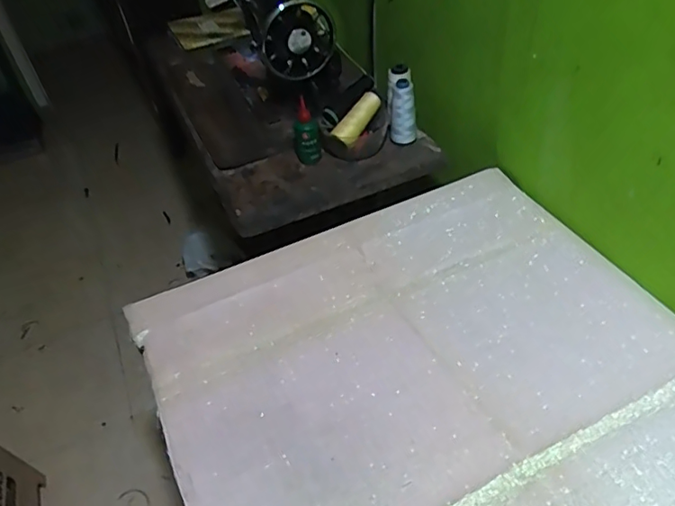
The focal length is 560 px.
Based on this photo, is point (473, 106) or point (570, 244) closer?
point (570, 244)

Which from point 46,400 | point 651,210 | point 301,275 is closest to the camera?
point 651,210

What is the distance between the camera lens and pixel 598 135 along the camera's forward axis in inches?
28.74

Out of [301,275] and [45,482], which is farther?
[45,482]

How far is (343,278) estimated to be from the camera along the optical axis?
30.67 inches

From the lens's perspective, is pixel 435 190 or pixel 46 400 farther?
pixel 46 400

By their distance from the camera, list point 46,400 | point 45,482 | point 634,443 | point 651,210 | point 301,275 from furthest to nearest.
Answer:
point 46,400
point 45,482
point 301,275
point 651,210
point 634,443

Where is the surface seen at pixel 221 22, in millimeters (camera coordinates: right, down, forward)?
(-333, -662, 1602)

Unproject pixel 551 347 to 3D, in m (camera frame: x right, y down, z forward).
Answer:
(0.257, 0.113, 0.670)

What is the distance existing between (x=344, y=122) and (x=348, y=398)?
0.53m

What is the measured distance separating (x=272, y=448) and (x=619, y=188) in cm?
53.3

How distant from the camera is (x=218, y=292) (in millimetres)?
777

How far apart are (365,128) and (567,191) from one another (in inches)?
14.62

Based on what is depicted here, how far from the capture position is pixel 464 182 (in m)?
0.92

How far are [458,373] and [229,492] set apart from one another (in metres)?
0.29

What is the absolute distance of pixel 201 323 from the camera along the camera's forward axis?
750 millimetres

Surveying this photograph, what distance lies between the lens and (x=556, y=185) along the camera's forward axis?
0.83 m

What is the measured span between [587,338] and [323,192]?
48.9 centimetres

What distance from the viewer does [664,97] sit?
61.5cm

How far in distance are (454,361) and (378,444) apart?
0.473 ft

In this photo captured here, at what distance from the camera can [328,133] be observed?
1000mm

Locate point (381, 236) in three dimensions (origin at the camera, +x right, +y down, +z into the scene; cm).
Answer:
(6.5, -2.5, 83.1)

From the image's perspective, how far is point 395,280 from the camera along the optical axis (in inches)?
30.42
